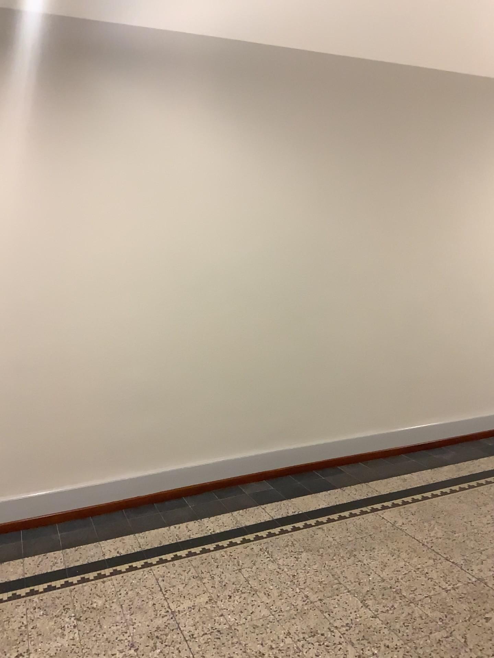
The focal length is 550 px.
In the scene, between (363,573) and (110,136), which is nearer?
(363,573)

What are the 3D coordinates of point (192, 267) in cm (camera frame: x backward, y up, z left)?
(-364, 36, 35)

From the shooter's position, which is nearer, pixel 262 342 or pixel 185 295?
pixel 185 295

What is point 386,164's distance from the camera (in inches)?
164

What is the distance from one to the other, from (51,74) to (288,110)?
61.3 inches

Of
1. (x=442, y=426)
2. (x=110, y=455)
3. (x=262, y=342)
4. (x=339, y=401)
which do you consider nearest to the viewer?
(x=110, y=455)

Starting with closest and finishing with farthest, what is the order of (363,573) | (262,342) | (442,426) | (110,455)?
(363,573) → (110,455) → (262,342) → (442,426)

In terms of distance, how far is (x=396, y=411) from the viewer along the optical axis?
4.39 m

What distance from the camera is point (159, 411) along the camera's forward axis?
362 cm

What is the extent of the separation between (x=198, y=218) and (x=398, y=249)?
5.42ft

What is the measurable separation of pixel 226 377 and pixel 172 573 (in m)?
1.40

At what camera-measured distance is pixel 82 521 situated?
10.9 ft

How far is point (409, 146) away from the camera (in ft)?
13.9

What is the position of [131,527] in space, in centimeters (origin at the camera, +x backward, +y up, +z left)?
(-323, -121, 68)

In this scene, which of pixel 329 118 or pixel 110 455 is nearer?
pixel 110 455

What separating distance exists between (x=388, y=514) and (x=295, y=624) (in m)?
1.18

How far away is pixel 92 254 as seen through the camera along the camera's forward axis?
3365 mm

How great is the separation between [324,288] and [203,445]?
4.68ft

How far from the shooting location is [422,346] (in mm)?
4438

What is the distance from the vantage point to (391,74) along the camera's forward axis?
412 cm

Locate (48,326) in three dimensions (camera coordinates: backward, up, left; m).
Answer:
(-3.29, -0.03, 1.18)

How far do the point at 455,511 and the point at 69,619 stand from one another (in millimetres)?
2259

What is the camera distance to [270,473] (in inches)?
155
